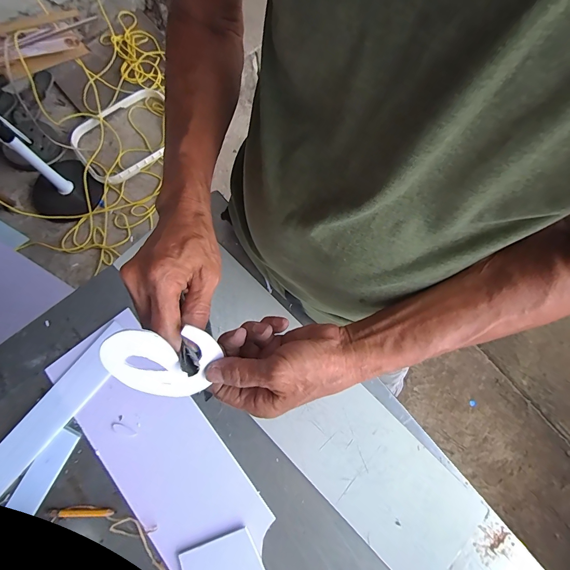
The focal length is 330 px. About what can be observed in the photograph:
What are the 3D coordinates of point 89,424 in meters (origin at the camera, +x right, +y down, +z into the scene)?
(-0.268, 0.191, 0.458)

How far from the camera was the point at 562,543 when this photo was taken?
1.110 meters

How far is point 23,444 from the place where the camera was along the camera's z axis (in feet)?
1.481

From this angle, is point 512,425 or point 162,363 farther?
point 512,425

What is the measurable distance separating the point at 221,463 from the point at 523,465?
120.7 centimetres

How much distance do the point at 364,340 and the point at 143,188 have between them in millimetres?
1383

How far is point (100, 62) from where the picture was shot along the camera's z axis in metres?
1.581

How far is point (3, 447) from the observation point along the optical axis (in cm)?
45.0

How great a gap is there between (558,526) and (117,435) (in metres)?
1.473

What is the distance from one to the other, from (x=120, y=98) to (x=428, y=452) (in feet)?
5.758

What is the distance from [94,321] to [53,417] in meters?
0.138

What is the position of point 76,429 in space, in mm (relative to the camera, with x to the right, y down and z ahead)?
(-287, 198, 458)

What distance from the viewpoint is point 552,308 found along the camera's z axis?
10.47 inches

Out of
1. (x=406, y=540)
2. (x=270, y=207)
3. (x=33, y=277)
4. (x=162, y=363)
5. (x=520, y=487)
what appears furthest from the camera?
(x=33, y=277)

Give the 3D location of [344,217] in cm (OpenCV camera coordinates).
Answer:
(4.5, -5.0, 24.8)

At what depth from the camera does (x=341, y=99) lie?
0.692 ft

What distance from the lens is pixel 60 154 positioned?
1.431 metres

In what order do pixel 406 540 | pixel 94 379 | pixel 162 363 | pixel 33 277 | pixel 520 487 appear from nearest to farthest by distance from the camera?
pixel 162 363
pixel 406 540
pixel 94 379
pixel 520 487
pixel 33 277

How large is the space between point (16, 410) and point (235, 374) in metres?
0.404

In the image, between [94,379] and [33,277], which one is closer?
[94,379]

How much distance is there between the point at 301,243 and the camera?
29.6 cm

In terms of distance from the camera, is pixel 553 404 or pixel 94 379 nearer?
pixel 94 379

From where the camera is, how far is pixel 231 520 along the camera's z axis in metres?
0.429
